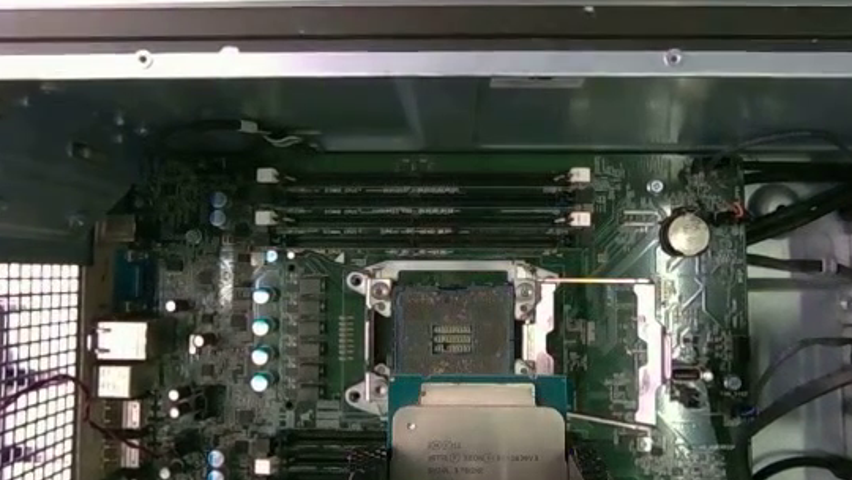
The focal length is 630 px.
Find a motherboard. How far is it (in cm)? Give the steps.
Position in the image: (311, 277)
Edge pixels: (168, 338), (747, 350)
Span in pixels = sqrt((747 - 168)^2 + (350 - 338)^2) = 579 px
Physical span: about 27.9 cm
Depth = focal length * physical span / span in pixels = 630 * 27.9 / 579 = 30.4 cm
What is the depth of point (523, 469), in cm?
15.1
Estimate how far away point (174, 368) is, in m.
0.305
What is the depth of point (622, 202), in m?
0.306
